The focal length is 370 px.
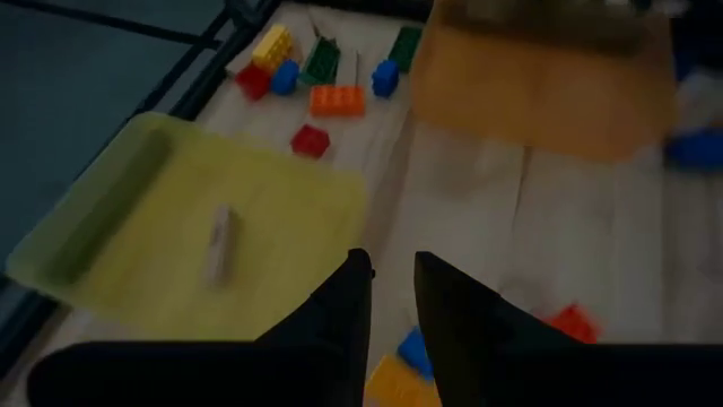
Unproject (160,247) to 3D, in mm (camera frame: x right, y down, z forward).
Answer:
(-205, 41, 367)

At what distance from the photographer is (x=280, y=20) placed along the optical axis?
53.6 centimetres

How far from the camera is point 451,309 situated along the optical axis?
0.252 ft

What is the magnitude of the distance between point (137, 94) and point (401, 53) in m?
1.753

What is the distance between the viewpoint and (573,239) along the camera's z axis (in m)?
0.350

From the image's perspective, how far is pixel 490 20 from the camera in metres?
0.483

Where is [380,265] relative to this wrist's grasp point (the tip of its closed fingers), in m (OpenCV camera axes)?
(0.005, 0.036, 0.238)

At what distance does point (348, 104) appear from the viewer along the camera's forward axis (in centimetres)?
42.5

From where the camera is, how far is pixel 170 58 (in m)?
1.864

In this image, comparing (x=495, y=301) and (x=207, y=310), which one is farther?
(x=207, y=310)

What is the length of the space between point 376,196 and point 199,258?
188 millimetres

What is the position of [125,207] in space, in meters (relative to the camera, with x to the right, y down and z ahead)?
(-0.251, 0.001, 0.383)

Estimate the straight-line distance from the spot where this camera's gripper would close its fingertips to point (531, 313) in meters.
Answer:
0.253

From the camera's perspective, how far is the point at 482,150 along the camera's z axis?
40.5 centimetres

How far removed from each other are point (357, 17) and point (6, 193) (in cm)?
176.3

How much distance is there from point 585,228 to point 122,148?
0.463m

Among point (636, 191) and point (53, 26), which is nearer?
point (636, 191)

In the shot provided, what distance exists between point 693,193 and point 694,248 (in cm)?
6.3

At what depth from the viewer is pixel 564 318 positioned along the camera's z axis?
11.55 inches

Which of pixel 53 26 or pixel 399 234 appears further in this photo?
pixel 53 26

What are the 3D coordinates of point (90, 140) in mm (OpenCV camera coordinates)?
(-1217, -294, 1612)

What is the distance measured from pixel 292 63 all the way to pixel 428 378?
374 mm

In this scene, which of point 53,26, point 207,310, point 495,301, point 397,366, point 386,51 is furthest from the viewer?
point 53,26

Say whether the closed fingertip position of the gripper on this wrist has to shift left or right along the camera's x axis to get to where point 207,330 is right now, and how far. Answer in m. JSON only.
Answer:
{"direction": "left", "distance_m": 0.150}

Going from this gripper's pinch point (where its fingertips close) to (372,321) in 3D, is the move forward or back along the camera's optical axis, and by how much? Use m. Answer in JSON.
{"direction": "forward", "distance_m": 0.213}

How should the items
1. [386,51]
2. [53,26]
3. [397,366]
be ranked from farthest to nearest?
[53,26]
[386,51]
[397,366]

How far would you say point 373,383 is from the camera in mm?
278
